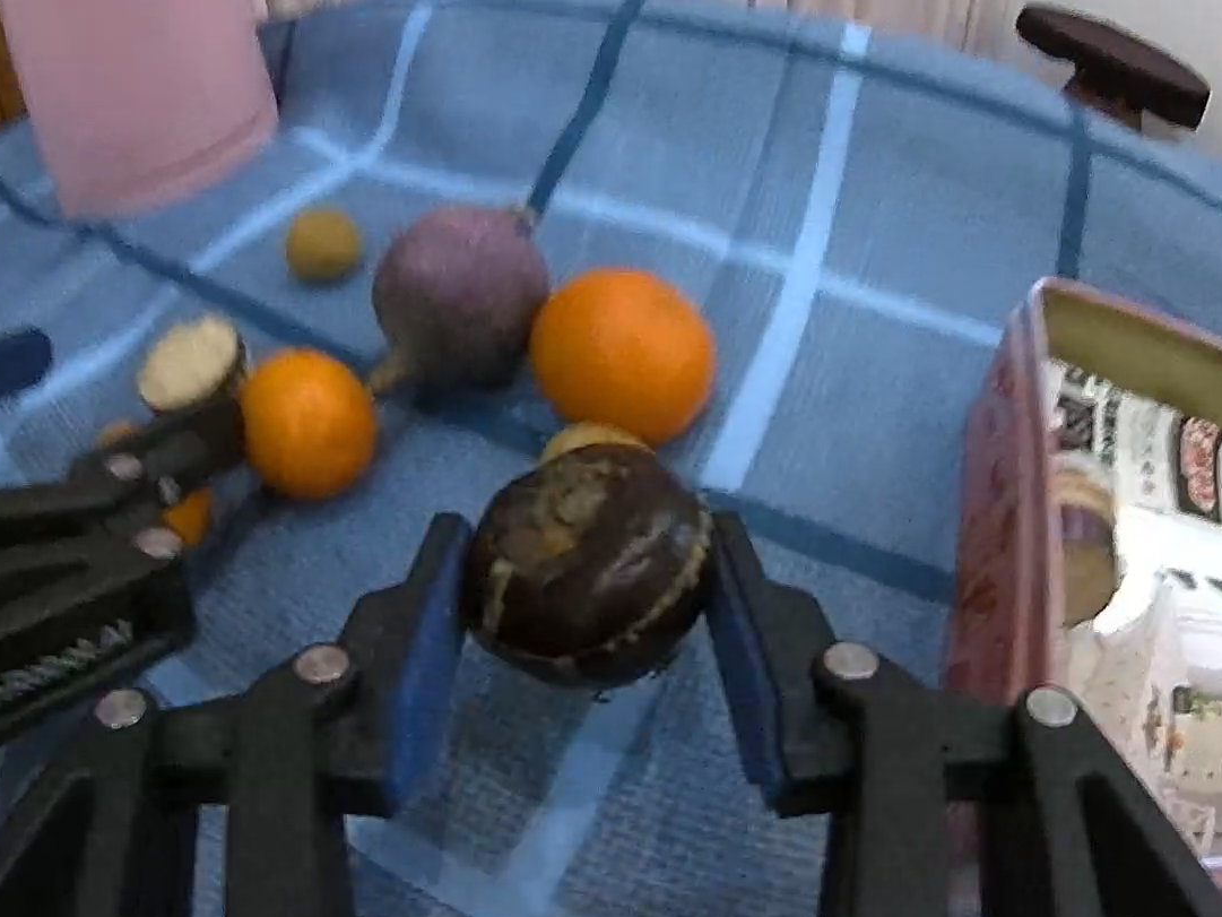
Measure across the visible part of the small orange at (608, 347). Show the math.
Actual size ≈ 4.6 cm
Edge pixels: (533, 325), (712, 377)
Size in the image = √((712 − 533)² + (377 − 325)²) = 186 px
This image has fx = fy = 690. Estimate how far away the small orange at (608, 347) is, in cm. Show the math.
Depth = focal length × actual size ÷ size in the image = 690 × 4.6 ÷ 186 = 17.1 cm
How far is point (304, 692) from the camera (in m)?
0.068
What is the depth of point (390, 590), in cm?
9.2
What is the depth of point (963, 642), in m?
0.124
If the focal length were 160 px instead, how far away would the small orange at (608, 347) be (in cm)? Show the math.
Depth = focal length × actual size ÷ size in the image = 160 × 4.6 ÷ 186 = 4.0 cm
